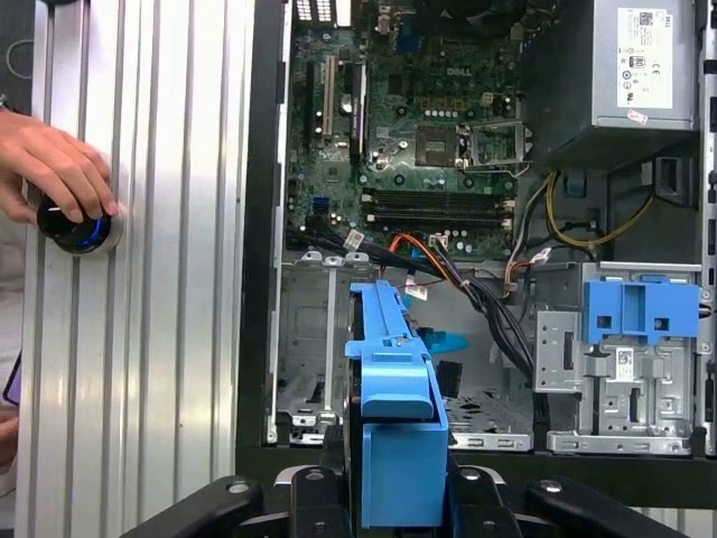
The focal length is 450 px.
Q: Depth order question: does the disk at 392,437 come after the point at 633,259 going away from the camera?
A: no
Q: Figure out whether the point at 431,474 or the point at 110,469 is nearer the camera.
A: The point at 431,474 sits closer.
Q: Tell me how far into the scene the point at 475,423 sits, measured from the camera.
A: Estimated at 0.383 metres.
